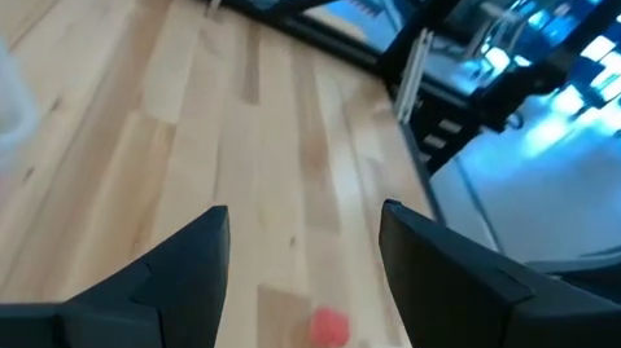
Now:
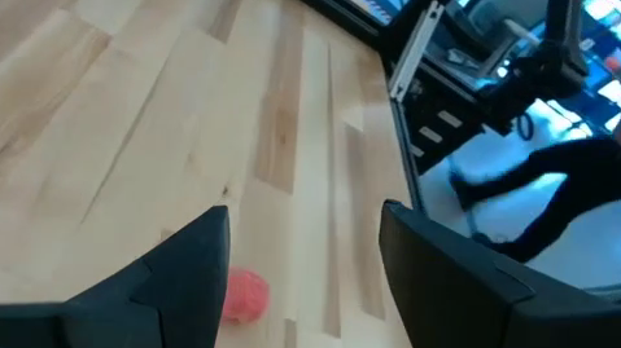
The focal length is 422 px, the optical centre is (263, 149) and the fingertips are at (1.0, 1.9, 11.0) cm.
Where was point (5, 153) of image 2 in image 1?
[138, 243]
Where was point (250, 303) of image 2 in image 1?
[337, 333]
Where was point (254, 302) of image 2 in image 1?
[340, 332]
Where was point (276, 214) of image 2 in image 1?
[333, 254]
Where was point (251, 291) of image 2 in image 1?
[336, 324]
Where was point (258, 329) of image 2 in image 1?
out of view
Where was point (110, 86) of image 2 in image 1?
[188, 170]
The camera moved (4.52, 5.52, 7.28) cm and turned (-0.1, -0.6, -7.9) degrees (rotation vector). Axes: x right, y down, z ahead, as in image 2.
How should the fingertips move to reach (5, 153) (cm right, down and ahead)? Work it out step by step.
In image 1: (138, 243)
Lens distortion: small
With the camera's turn undone = (138, 243) rotated by (0.1, 0.6, 7.9) degrees = (131, 224)
Parallax in x = 131 - 5 = 126 px
Pixels from centre = 131 - 263 = -132 px
Depth = (focal length * move right - pixels from centre * move ahead) / parallax = (422 * 4.52 - (-132) * 7.28) / 126 = (1907.44 - (-960.96)) / 126 = 2868.4 / 126 = 22.8 cm
Right of the camera ≈ -14.1 cm
Down from the camera ≈ 0.2 cm
From the fingertips = (right, down, depth) - fingertips = (-14.1, 0.2, 22.8) - (1.0, 1.9, 11.0) = (-15.1, -1.7, 11.8) cm
Between the fingers? no
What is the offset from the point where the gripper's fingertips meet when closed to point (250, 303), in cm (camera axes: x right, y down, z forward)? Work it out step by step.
In image 1: (337, 333)
Lens distortion: small
With the camera's turn undone = (337, 333) rotated by (0.1, 0.6, 7.9) degrees = (316, 341)
Parallax in x = 316 - 250 = 66 px
Pixels from centre = 316 - 263 = 53 px
Depth = (focal length * move right - pixels from centre * move ahead) / parallax = (422 * 4.52 - 53 * 7.28) / 66 = (1907.44 - 385.84) / 66 = 1521.6 / 66 = 23.1 cm
Right of the camera = (x - centre x) * depth / focal length = (250 - 263) * 23.1 / 422 = -0.7 cm
Down from the camera = (y - centre y) * depth / focal length = (303 - 149) * 23.1 / 422 = 8.4 cm
From the fingertips = (right, down, depth) - fingertips = (-0.7, 8.4, 23.1) - (1.0, 1.9, 11.0) = (-1.7, 6.5, 12.1) cm
Between the fingers? no
